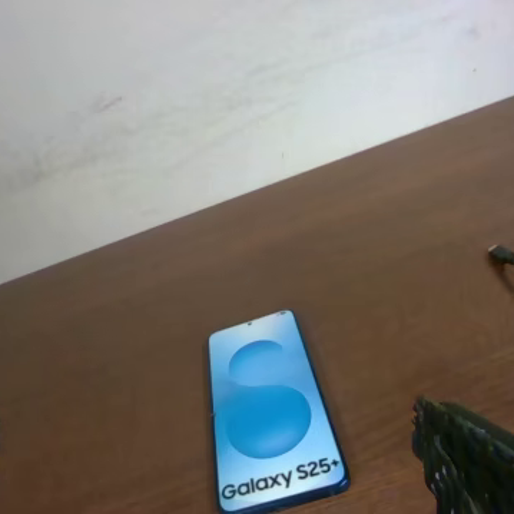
Would moving the gripper 80 millimeters in its pointing direction leave it still before the phone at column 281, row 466?
Yep

Would you need to slide right to line up with the phone?
Yep

